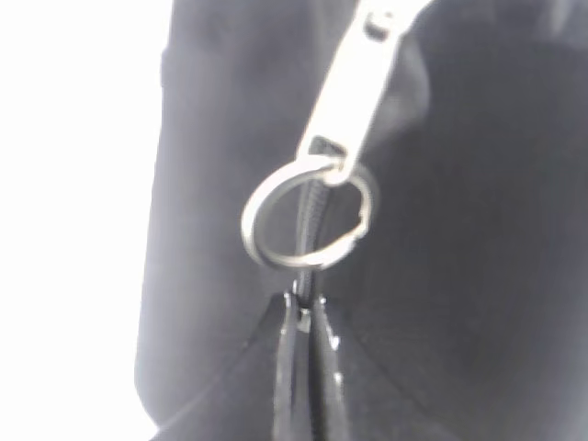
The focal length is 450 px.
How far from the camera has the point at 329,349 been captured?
0.089m

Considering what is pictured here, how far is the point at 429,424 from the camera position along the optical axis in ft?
0.219

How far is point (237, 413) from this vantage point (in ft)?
0.222

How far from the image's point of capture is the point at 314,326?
0.099m

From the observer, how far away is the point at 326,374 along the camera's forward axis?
0.081 meters

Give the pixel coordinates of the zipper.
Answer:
(312,215)

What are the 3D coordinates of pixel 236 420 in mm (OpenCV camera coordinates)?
(-9, 31, 66)

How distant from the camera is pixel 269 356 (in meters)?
0.086

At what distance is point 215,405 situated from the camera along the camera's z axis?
70mm

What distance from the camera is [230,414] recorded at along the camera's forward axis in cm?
6.7
